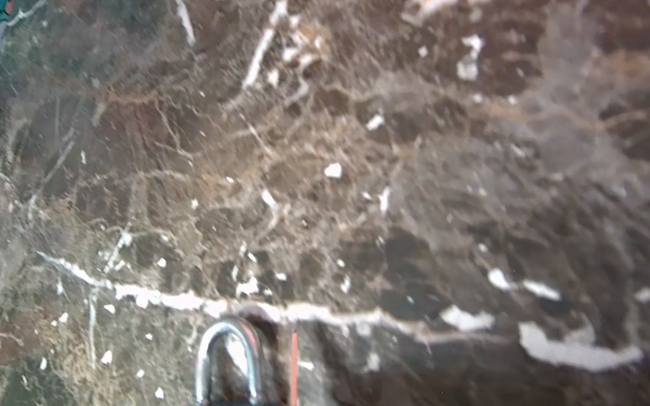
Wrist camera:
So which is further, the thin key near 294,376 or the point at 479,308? The thin key near 294,376.
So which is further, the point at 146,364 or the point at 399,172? The point at 146,364.
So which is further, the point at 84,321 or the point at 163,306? The point at 84,321.
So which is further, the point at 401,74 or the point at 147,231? The point at 147,231.
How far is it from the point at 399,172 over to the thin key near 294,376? ~0.070 meters.
